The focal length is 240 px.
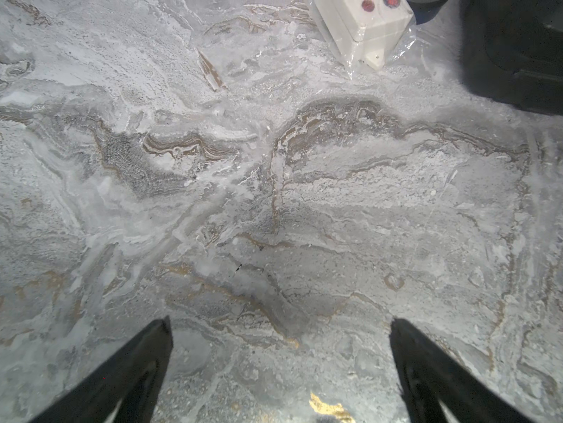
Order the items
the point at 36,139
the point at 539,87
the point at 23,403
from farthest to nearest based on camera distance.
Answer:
the point at 36,139 → the point at 539,87 → the point at 23,403

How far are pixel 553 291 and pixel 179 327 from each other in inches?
10.81

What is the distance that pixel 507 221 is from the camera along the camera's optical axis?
0.191m

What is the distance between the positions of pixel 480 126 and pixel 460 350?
17.7 cm

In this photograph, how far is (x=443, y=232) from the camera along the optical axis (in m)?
0.189

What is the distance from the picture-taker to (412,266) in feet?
0.601

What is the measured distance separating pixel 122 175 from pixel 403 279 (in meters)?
0.243

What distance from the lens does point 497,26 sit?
179 millimetres

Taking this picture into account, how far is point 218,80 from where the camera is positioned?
0.227 meters

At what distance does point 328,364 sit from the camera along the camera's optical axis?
0.551 ft

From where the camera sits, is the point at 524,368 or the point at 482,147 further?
the point at 482,147

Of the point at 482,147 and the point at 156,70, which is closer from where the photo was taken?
the point at 482,147

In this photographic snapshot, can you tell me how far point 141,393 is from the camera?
8.3 centimetres

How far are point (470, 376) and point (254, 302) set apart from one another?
0.132 meters

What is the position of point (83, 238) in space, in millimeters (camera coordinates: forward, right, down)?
(190, -160, 20)

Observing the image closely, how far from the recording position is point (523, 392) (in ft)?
0.535

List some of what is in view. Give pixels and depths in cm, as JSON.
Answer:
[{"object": "white dotted box", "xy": [364, 29], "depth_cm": 19.3}]

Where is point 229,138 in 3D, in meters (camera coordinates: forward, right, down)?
(0.211, -0.047, -0.062)
